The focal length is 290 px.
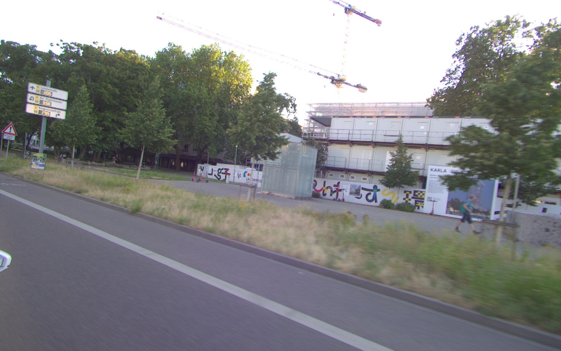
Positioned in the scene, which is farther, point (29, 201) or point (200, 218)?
point (29, 201)

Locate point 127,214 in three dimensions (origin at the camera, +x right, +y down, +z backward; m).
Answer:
(-4.65, 0.91, -8.71)

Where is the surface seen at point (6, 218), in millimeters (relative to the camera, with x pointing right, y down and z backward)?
(-6120, 740, -6402)

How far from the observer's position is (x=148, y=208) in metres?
8.86

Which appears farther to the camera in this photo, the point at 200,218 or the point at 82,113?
the point at 82,113

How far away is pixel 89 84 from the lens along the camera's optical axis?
35180 millimetres

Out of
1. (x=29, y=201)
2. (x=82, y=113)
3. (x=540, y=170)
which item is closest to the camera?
(x=540, y=170)

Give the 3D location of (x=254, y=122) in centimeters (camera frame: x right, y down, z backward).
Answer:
(-111, -243, -1201)

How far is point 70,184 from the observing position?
13.1m

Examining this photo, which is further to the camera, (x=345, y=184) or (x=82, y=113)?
(x=345, y=184)

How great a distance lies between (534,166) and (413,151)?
2257cm

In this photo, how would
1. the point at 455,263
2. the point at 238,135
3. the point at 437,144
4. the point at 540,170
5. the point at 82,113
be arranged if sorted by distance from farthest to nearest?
the point at 437,144 > the point at 82,113 > the point at 238,135 > the point at 540,170 > the point at 455,263

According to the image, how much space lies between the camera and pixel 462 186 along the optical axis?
7726 mm

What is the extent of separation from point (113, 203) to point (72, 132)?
16.1 m

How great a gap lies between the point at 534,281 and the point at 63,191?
14.6 metres

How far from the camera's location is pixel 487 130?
8.31 meters

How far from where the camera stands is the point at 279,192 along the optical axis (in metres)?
22.9

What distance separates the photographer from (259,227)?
771 cm

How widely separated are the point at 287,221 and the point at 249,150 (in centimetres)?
476

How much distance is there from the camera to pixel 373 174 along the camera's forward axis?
2940 centimetres

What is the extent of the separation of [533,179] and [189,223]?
9822 mm

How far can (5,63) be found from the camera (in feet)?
153

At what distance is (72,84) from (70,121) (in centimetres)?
1499
